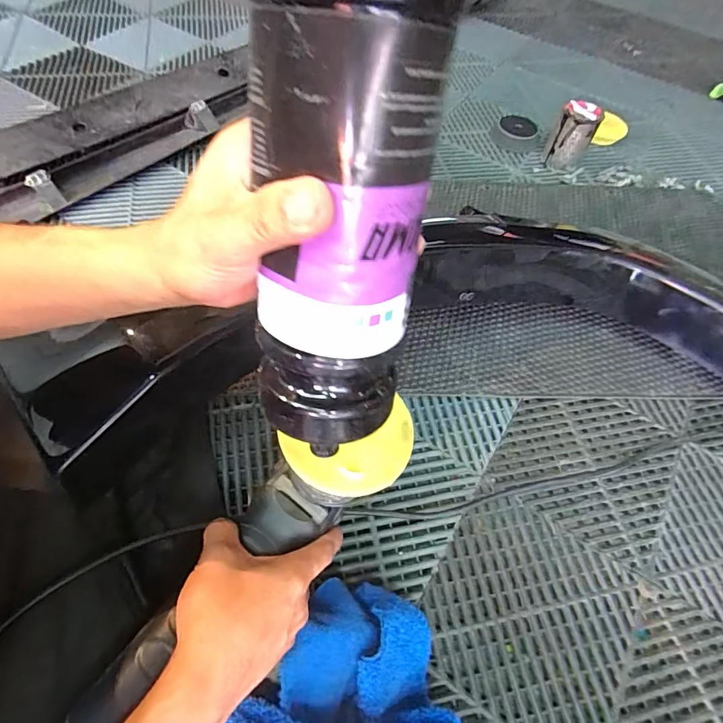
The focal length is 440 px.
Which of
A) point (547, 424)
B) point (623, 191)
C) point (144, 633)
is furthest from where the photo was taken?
point (623, 191)

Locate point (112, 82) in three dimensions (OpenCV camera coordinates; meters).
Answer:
(-0.515, -0.576, 0.913)

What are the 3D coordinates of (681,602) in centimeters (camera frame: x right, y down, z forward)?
(33.8, 25.5, 46.7)

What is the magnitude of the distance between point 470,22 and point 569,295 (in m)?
0.983

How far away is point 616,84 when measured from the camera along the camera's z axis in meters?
1.036

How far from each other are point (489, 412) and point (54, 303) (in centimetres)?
47.8

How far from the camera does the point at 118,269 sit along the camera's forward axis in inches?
8.93

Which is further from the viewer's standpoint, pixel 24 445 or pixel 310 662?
pixel 24 445

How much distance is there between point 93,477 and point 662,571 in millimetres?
585

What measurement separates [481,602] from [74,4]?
5.023ft

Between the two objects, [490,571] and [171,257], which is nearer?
[171,257]

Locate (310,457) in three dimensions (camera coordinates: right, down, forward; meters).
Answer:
(-0.035, 0.066, 0.304)

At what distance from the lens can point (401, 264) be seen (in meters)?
0.196

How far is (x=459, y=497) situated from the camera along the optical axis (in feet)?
1.671

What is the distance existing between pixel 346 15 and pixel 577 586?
0.535 meters

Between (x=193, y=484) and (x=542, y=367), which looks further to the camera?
(x=542, y=367)

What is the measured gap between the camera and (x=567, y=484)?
0.526m

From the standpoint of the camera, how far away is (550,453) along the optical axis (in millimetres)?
547

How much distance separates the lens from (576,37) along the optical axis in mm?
1139

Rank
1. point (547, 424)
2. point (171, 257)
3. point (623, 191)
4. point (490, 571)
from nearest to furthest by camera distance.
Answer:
point (171, 257), point (490, 571), point (547, 424), point (623, 191)

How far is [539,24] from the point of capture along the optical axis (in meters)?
1.181

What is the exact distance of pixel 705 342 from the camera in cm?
56.4

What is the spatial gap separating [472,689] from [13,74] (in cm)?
129.8
